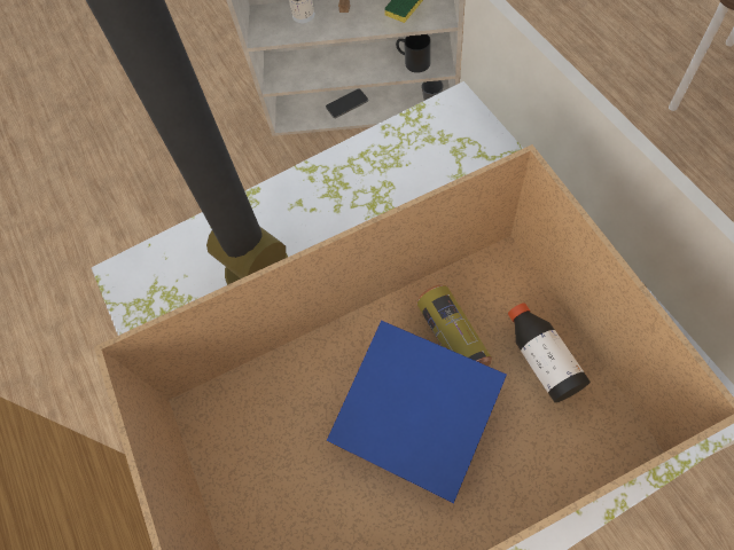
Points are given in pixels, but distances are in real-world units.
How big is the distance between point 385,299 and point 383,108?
142.1 centimetres

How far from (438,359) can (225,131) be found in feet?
5.511

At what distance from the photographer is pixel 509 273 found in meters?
0.978

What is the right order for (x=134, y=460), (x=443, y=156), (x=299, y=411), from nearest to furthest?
(x=134, y=460) → (x=299, y=411) → (x=443, y=156)

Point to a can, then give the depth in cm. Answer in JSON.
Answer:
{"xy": [451, 324], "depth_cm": 89.1}

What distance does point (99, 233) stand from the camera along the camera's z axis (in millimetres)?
2124

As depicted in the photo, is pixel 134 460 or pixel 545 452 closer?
pixel 134 460

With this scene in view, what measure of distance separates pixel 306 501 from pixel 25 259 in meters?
1.677

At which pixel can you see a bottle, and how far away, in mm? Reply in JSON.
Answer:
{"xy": [547, 354], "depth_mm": 857}

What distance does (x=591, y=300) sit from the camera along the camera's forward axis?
2.768 feet

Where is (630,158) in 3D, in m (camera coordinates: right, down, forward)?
(0.350, -0.155, 0.836)

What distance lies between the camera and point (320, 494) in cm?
85.3

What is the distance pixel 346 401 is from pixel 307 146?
151.0cm

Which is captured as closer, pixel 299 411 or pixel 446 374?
pixel 446 374

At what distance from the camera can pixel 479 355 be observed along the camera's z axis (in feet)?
2.848

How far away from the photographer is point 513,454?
33.67 inches

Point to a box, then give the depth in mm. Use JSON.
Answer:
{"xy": [418, 410], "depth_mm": 836}

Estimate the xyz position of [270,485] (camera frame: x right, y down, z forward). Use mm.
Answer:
(-133, 289, 864)

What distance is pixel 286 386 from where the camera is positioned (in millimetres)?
926

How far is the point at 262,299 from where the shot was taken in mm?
815
